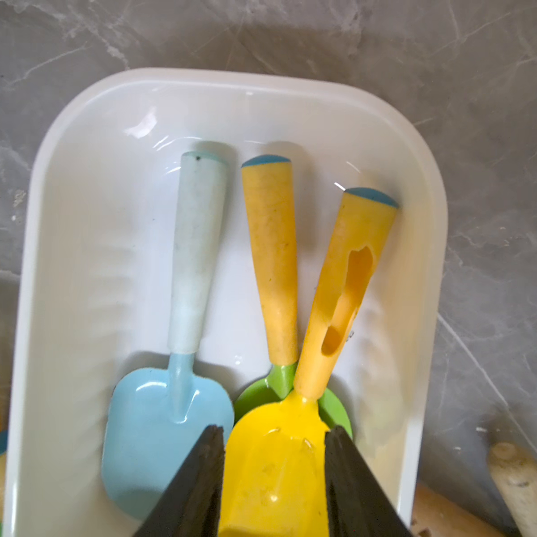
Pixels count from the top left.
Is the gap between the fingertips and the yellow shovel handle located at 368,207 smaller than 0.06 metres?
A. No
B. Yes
A
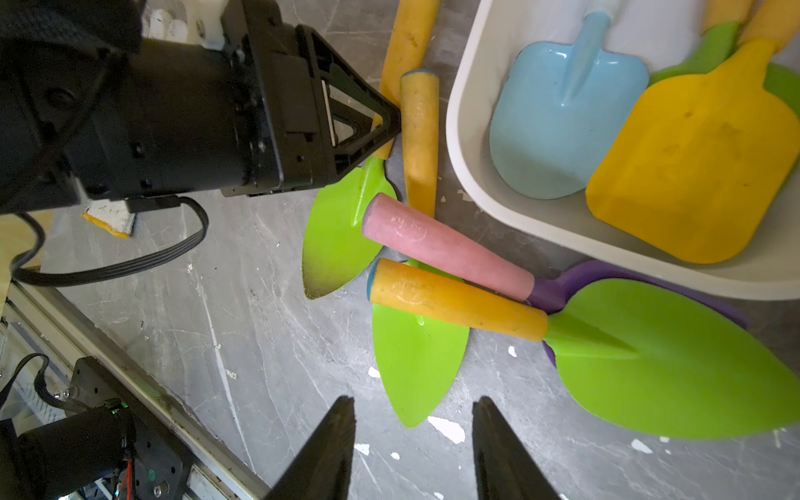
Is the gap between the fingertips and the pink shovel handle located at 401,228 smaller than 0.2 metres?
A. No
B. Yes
B
